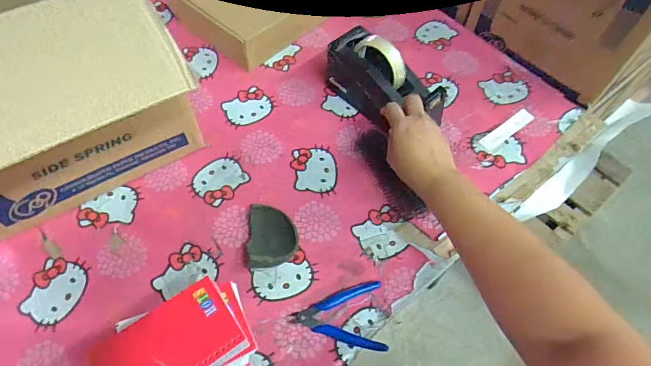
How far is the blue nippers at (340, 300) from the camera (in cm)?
51.8
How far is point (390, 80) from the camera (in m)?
0.607
